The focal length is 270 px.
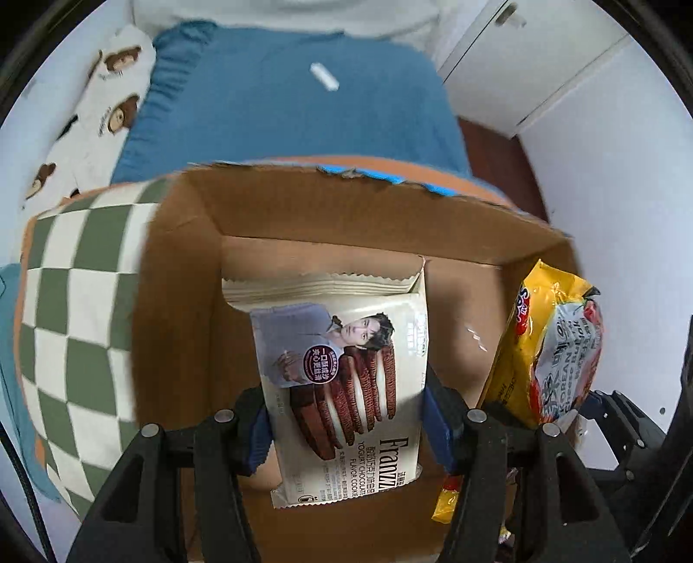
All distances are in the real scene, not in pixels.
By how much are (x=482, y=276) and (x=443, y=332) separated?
8.2cm

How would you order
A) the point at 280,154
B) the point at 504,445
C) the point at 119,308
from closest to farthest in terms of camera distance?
the point at 504,445, the point at 119,308, the point at 280,154

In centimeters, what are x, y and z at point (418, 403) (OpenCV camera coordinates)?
(2.7, 4.4, 9.6)

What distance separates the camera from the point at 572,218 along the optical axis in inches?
47.95

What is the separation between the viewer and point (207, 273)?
7.51 inches

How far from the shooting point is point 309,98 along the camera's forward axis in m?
0.656

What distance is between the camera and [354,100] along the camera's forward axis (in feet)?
2.262

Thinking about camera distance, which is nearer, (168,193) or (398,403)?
(398,403)

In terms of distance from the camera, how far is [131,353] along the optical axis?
0.330ft

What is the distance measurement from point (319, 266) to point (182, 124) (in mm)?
728

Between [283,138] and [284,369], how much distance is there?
27.72 inches

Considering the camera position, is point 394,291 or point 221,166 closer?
point 394,291

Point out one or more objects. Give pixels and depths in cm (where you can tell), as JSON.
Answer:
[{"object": "open cardboard box", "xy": [182, 269], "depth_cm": 15.2}, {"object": "blue pillow", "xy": [294, 108], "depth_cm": 64.0}, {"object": "Franzzi yogurt chocolate cookie pack", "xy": [346, 389], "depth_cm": 9.0}, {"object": "bear-print fabric", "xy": [100, 103]}]

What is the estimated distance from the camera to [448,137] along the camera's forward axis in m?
0.738

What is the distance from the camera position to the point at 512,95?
1112 mm

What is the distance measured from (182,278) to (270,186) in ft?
0.275

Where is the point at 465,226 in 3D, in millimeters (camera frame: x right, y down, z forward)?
(93, -51, 194)

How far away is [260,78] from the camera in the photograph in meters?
0.629
